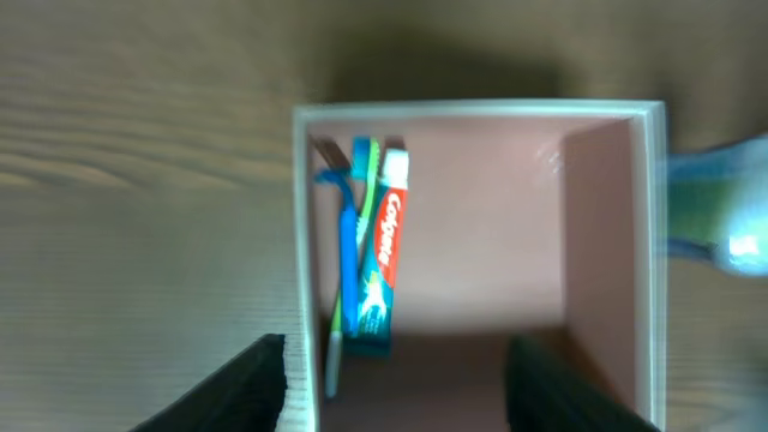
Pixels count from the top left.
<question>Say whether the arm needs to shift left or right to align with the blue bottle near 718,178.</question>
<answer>Easy: right.</answer>
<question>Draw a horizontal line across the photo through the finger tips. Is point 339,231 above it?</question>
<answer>Yes.</answer>
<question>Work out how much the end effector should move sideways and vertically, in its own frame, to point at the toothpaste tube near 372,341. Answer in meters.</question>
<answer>Move 0.009 meters left and 0.128 meters down.</answer>
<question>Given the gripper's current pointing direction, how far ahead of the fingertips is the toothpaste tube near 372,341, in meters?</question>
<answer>Estimated 0.137 meters.</answer>
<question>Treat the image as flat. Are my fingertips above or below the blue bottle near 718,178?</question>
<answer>The fingertips appear below the blue bottle near 718,178 in the image.</answer>
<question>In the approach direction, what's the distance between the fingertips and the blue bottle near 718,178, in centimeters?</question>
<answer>Something like 13.7 centimeters.</answer>
